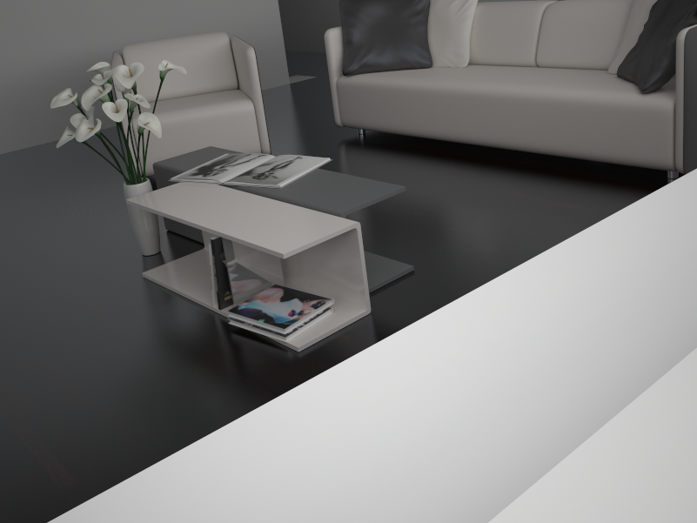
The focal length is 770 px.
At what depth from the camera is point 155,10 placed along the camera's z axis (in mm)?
5855

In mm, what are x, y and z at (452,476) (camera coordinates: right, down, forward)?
(51, 104, 383)

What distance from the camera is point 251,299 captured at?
8.40 feet

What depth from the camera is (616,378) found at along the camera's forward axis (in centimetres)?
44

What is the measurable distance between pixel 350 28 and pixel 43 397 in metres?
2.96

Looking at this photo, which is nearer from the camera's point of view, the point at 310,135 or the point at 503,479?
the point at 503,479

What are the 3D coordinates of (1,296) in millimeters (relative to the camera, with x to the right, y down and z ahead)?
(-1320, 127, 2992)

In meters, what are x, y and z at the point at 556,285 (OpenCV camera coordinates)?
(0.15, 0.02, 0.55)

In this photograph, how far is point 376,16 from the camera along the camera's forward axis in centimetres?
448

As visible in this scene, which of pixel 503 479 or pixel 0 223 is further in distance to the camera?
pixel 0 223

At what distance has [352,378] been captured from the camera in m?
0.47

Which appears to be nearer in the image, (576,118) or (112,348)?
(112,348)

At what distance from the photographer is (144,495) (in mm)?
401

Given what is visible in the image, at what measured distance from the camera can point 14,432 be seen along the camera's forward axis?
211cm

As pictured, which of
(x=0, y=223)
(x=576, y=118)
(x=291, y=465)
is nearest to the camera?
(x=291, y=465)

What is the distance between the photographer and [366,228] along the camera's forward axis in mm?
3180

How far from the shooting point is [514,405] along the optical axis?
1.41 ft

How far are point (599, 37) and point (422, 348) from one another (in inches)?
147

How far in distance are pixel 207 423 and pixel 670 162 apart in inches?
87.2

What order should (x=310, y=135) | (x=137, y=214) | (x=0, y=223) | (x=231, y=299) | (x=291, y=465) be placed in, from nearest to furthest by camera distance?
(x=291, y=465) → (x=231, y=299) → (x=137, y=214) → (x=0, y=223) → (x=310, y=135)

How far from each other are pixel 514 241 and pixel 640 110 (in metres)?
0.89

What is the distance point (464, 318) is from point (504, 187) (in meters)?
3.01

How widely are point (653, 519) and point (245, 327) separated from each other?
223cm
